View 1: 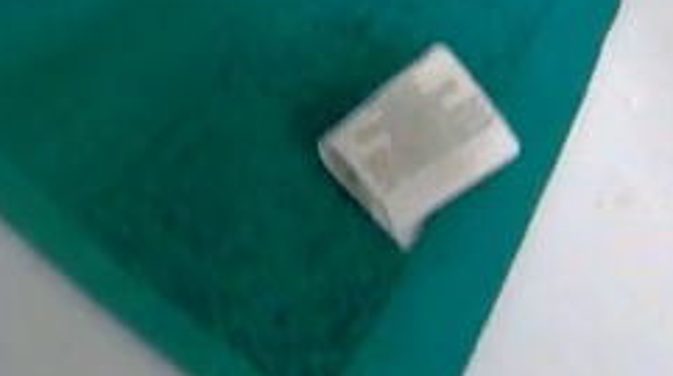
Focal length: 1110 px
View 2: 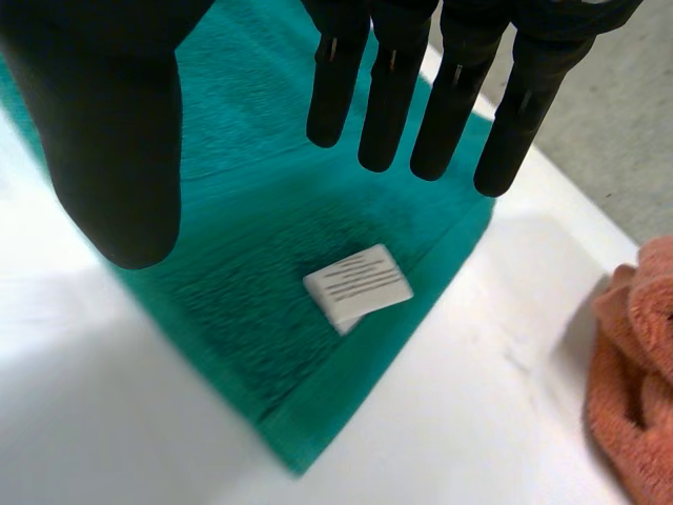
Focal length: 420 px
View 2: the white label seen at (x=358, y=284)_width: 2.5 centimeters
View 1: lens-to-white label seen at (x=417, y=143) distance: 21.1 centimeters
